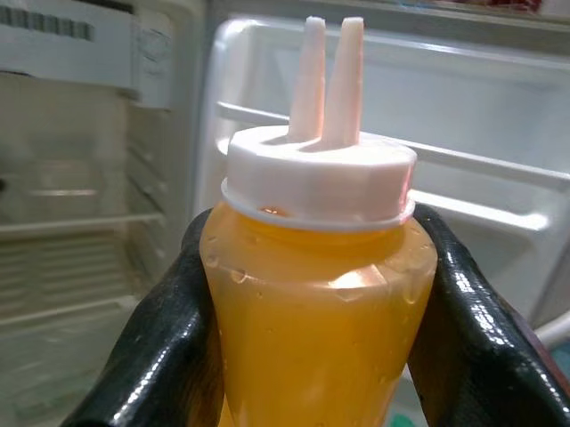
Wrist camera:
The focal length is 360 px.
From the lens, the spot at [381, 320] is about 59 millimeters away.
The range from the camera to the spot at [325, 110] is 63 millimeters.
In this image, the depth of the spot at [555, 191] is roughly 289 millimeters.
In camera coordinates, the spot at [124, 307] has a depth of 648 millimeters.
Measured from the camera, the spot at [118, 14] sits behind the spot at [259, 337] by 407 millimeters.
